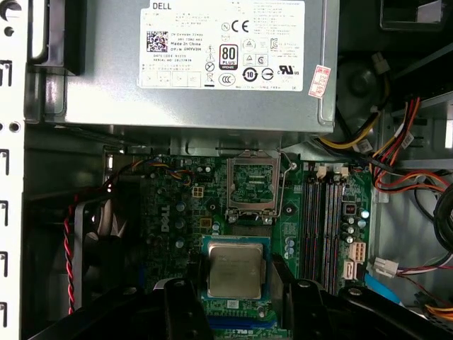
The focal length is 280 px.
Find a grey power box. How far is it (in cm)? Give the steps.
Position in the image: (197, 71)
Edge pixels: (86, 57), (335, 67)
Span in pixels = sqrt((335 - 86)^2 + (67 - 57)^2) = 249 px
Actual span: about 11.9 cm
Distance = focal length * actual span / span in pixels = 280 * 11.9 / 249 = 13.4 cm
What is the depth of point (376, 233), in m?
0.29
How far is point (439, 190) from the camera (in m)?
0.25
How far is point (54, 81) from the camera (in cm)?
13.1
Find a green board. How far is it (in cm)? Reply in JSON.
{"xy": [177, 213], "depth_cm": 27.7}
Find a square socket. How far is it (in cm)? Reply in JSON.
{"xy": [252, 183], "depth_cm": 27.4}
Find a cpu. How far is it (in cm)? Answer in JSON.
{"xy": [236, 267], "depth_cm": 15.7}
